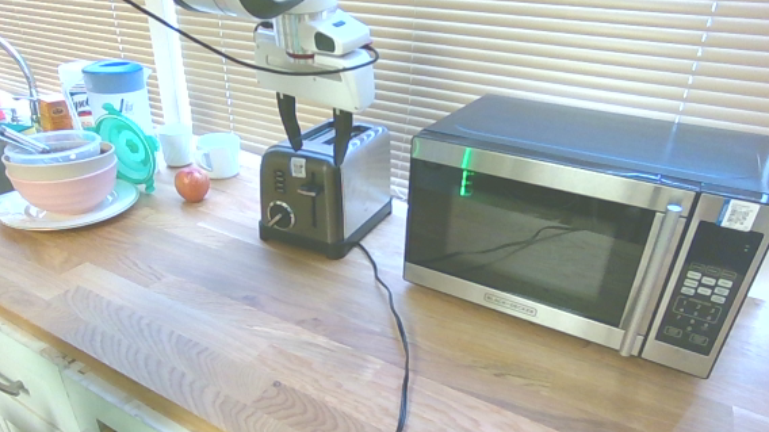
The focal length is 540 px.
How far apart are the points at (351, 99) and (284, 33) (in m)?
0.118
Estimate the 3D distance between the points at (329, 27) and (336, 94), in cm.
8.7
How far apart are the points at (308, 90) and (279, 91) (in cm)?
6.8
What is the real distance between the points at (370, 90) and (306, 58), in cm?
9.4
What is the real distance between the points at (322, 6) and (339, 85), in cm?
9.8
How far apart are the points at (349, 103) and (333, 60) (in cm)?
6.0
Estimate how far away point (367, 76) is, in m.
0.697
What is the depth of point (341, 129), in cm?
76.4
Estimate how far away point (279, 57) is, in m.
0.758
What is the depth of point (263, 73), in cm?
79.2
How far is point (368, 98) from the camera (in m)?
0.711
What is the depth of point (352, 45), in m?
0.669
